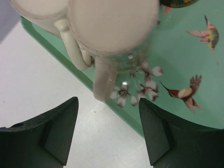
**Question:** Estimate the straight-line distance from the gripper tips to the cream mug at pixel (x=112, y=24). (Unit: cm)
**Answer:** 7.8

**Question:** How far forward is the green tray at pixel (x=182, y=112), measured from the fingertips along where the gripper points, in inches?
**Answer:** 1.2

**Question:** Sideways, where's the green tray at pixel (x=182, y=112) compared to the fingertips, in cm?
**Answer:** right 12.3

